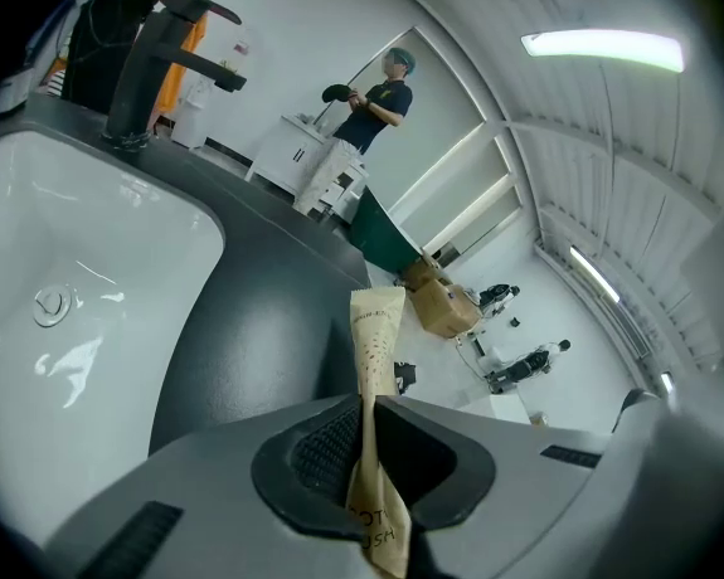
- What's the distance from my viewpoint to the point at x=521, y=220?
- 3.051m
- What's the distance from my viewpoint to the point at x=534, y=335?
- 2.862m
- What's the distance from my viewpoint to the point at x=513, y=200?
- 2.842m
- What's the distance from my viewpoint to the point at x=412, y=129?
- 2.075m
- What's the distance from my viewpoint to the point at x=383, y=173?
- 2.501m
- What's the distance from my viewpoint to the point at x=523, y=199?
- 2.738m
